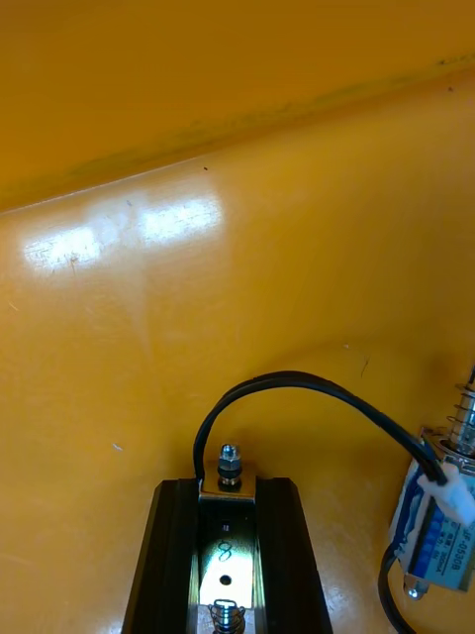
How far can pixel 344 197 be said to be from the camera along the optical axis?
9.0 cm

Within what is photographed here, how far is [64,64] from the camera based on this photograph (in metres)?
0.09

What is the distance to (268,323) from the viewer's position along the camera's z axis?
96mm

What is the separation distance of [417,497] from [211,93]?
0.343ft

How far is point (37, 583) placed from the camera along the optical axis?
115 millimetres

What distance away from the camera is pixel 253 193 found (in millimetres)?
92

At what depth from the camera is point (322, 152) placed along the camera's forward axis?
0.293ft

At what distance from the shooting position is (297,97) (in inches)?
3.46

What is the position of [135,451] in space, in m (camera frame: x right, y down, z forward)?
(-0.025, 0.039, 0.105)

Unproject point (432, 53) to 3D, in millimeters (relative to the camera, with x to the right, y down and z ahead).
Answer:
(45, -55, 84)

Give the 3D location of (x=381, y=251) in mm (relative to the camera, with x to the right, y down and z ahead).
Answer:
(36, -13, 91)

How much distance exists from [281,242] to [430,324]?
0.04 meters

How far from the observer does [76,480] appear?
0.11m

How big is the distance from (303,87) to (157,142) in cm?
3.6

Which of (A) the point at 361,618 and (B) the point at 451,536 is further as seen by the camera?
(A) the point at 361,618

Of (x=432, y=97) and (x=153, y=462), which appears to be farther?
(x=153, y=462)

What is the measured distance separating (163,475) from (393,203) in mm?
91

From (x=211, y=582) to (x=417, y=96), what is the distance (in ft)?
0.40

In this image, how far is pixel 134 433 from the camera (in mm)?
104

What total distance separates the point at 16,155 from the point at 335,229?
0.08 m

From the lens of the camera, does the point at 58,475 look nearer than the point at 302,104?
No
